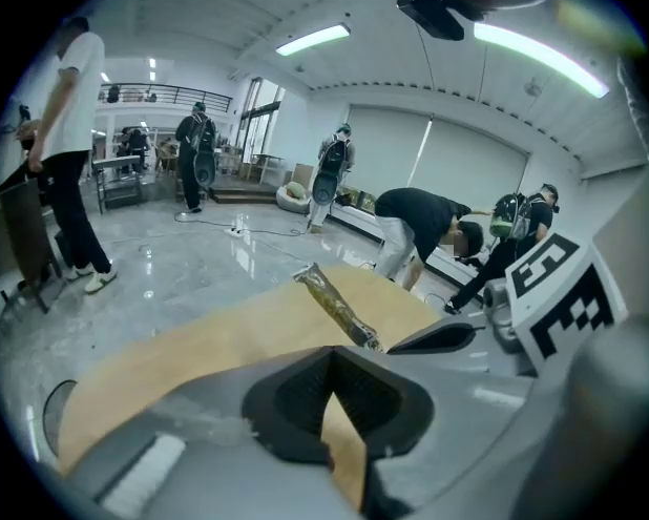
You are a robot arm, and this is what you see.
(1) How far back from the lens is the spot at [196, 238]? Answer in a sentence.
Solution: The spot at [196, 238] lies at roughly 130 cm from the camera.
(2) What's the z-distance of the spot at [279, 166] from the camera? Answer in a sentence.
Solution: Looking through the camera, the spot at [279, 166] is about 371 cm away.
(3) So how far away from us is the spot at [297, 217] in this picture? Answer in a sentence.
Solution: In camera coordinates, the spot at [297, 217] has a depth of 278 cm.
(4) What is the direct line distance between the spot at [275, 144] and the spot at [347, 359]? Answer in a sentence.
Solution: As the crow flies, the spot at [275, 144] to the spot at [347, 359] is 514 cm.
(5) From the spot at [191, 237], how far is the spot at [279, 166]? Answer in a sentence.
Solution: The vector from the spot at [191, 237] to the spot at [279, 166] has a length of 326 cm.
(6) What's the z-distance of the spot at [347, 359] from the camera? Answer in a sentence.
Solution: The camera sees the spot at [347, 359] at a depth of 9 cm.
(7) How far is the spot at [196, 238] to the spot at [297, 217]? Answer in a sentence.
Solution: From the spot at [196, 238] to the spot at [297, 217] it is 174 cm.
